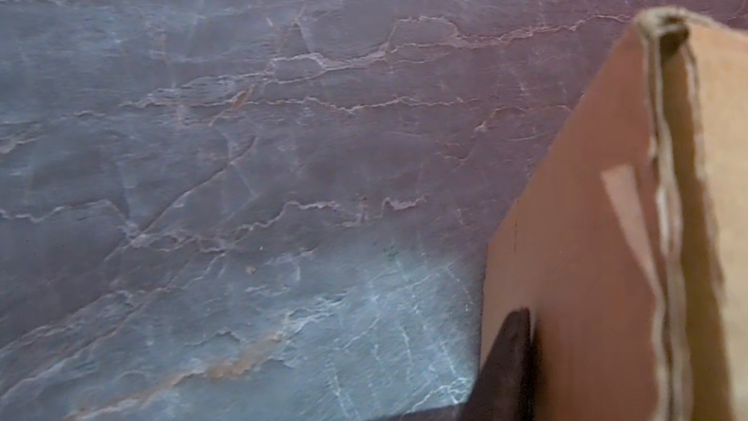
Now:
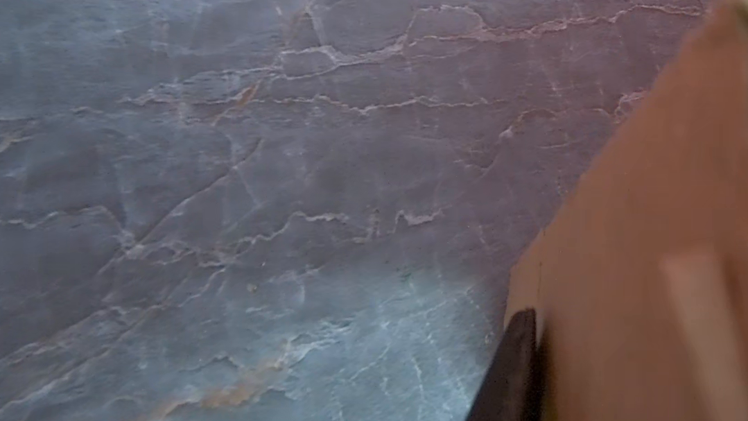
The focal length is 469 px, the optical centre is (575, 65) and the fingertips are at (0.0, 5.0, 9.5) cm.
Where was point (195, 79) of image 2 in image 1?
[192, 84]
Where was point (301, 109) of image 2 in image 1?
[293, 109]
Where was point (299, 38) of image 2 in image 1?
[289, 46]
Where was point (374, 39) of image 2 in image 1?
[359, 46]
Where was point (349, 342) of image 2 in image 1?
[342, 314]
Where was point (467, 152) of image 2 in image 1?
[446, 145]
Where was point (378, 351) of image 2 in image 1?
[368, 321]
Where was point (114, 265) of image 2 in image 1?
[120, 253]
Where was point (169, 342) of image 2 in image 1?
[174, 320]
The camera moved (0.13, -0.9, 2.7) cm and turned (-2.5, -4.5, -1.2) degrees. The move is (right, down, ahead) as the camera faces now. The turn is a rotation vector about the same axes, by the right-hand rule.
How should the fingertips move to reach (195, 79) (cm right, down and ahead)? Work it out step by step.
Same point in image 1: (192, 84)
Lens distortion: small
With the camera's turn undone = (192, 84) rotated by (2.5, 4.5, 1.2) degrees = (250, 56)
Parallax in x = 250 − 195 = 55 px
Pixels from centre = 250 − 575 = -325 px
Depth = (focal length × move right − pixels from centre × move ahead) ÷ parallax = (469 × 0.13 − (-325) × 2.7) ÷ 55 = (60.97 − (-877.5)) ÷ 55 = 938.47 ÷ 55 = 17.1 cm
Right of the camera = (x − centre x) × depth ÷ focal length = (195 − 575) × 17.1 ÷ 469 = -13.9 cm
Down from the camera = (y − centre y) × depth ÷ focal length = (79 − 65) × 17.1 ÷ 469 = 0.5 cm
Offset = (right, down, depth) − fingertips = (-13.9, 0.5, 17.1) − (0.0, 5.0, 9.5) = (-13.9, -4.5, 7.6) cm
Would the fingertips close on that exact spot? no
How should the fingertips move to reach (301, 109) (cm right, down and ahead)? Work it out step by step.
Same point in image 1: (293, 109)
Lens distortion: small
With the camera's turn undone = (293, 109) rotated by (2.5, 4.5, 1.2) degrees = (341, 82)
Parallax in x = 341 − 301 = 40 px
Pixels from centre = 341 − 575 = -234 px
Depth = (focal length × move right − pixels from centre × move ahead) ÷ parallax = (469 × 0.13 − (-234) × 2.7) ÷ 40 = (60.97 − (-631.8)) ÷ 40 = 692.77 ÷ 40 = 17.3 cm
Right of the camera = (x − centre x) × depth ÷ focal length = (301 − 575) × 17.3 ÷ 469 = -10.1 cm
Down from the camera = (y − centre y) × depth ÷ focal length = (109 − 65) × 17.3 ÷ 469 = 1.6 cm
Offset = (right, down, depth) − fingertips = (-10.1, 1.6, 17.3) − (0.0, 5.0, 9.5) = (-10.1, -3.4, 7.8) cm
Would the fingertips close on that exact spot? no
